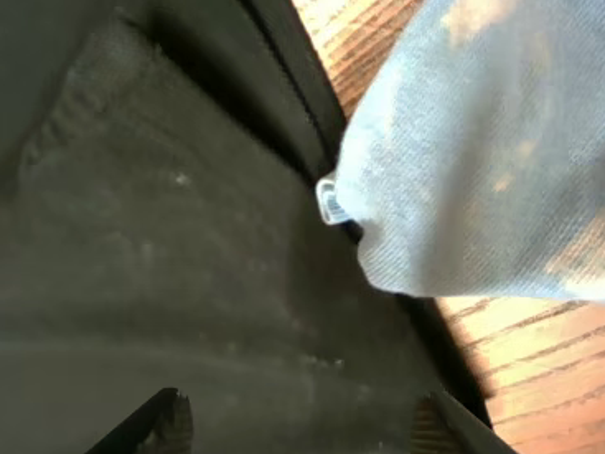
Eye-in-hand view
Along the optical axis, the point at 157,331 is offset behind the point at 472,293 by 68 millimetres.
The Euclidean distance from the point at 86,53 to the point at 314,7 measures 56 millimetres.
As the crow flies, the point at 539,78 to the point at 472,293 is 39 millimetres.
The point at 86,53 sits 127 millimetres from the camera.
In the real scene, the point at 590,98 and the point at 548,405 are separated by 98 millimetres, point to point.
